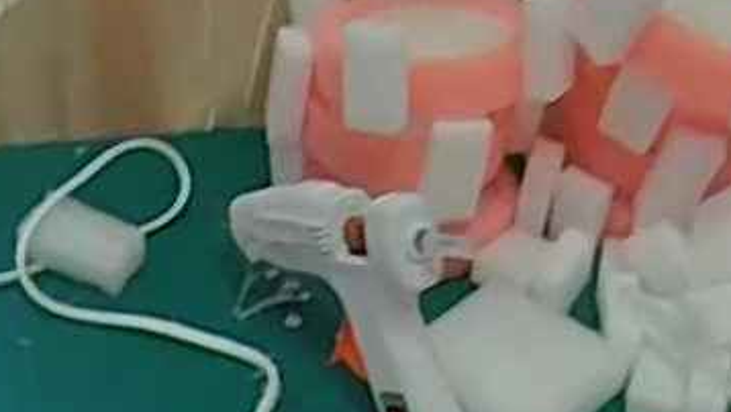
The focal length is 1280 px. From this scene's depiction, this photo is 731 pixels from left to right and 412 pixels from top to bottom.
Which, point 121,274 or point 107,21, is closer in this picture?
point 121,274

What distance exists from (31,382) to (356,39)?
193 mm

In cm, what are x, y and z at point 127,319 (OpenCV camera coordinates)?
(-10.1, 4.8, 54.6)

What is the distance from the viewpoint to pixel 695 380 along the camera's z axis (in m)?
0.519

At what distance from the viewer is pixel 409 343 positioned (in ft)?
1.579

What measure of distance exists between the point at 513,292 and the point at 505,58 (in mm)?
104

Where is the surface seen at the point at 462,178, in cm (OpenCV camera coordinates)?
(4.2, -1.2, 55.2)

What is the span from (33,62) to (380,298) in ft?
1.197

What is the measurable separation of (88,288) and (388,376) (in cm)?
15.4

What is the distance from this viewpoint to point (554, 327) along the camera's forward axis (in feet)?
1.807

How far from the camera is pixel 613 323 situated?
1.781 feet

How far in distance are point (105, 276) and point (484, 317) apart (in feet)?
0.550

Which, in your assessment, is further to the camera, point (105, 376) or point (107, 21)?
point (107, 21)

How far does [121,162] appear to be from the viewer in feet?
1.964

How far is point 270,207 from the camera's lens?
514 millimetres

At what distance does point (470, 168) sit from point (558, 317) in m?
0.076

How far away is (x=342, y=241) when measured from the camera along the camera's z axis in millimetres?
485

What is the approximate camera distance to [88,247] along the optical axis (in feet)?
1.862

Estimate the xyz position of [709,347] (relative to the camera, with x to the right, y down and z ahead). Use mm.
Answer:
(142, 59, 525)

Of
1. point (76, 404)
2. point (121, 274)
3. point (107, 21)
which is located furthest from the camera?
point (107, 21)

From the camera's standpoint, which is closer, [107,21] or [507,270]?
[507,270]

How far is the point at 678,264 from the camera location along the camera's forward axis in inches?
22.16

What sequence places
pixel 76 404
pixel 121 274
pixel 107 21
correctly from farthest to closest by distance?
pixel 107 21 → pixel 121 274 → pixel 76 404
